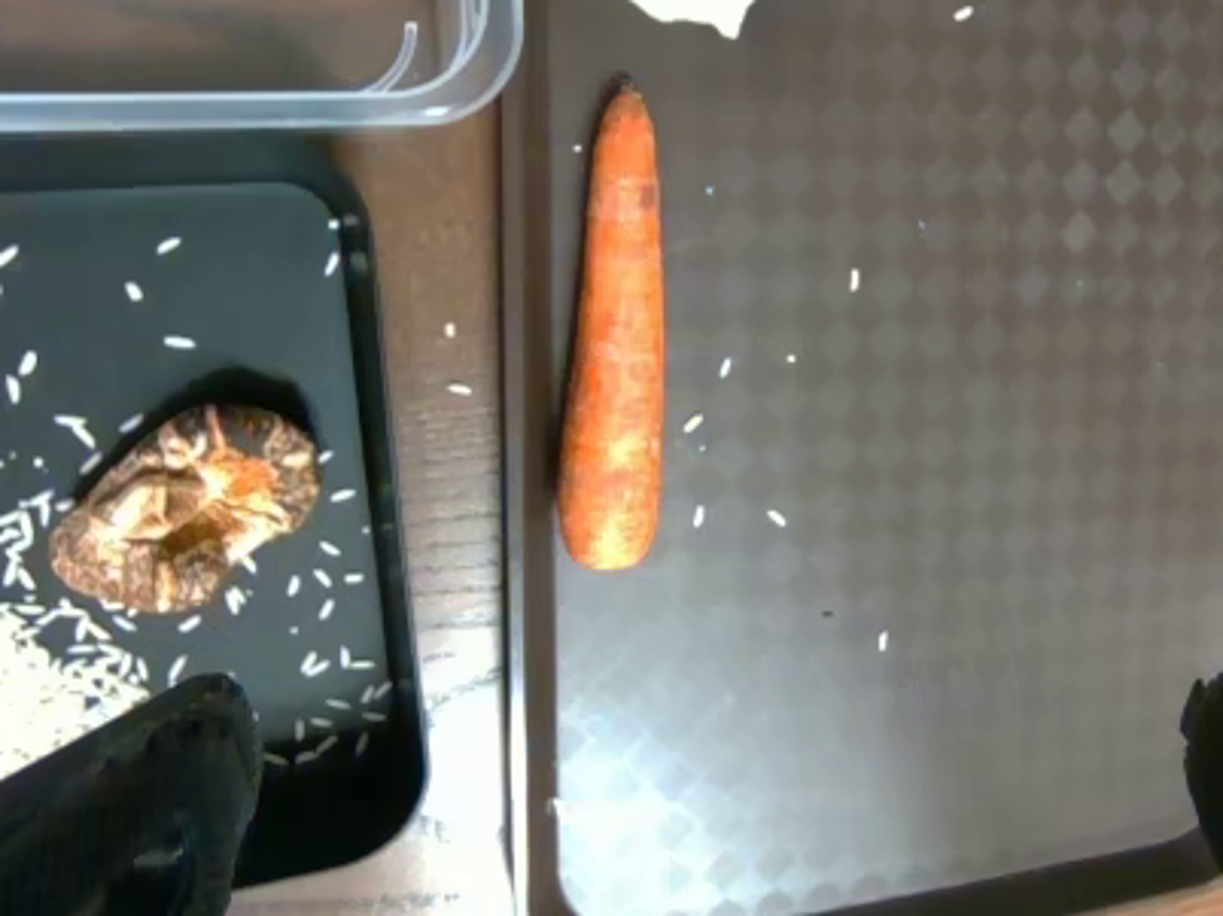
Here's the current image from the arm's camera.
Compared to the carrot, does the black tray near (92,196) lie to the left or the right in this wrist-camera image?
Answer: left
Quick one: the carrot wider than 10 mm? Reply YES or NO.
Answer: YES
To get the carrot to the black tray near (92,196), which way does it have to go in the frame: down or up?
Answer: up
